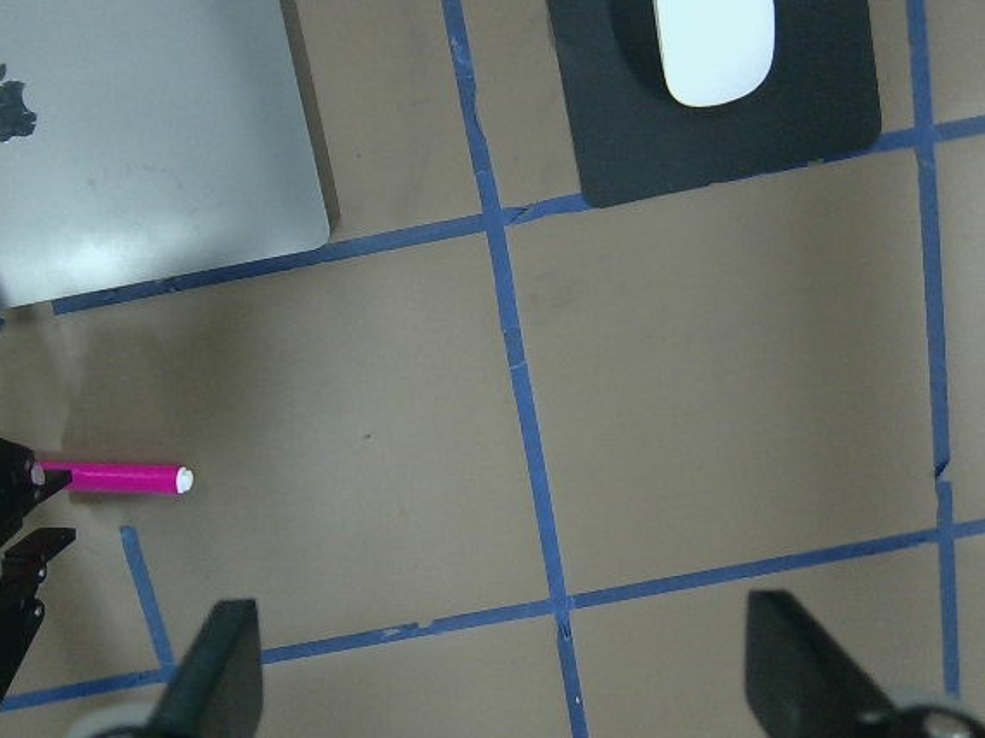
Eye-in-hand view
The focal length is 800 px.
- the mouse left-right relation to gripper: right
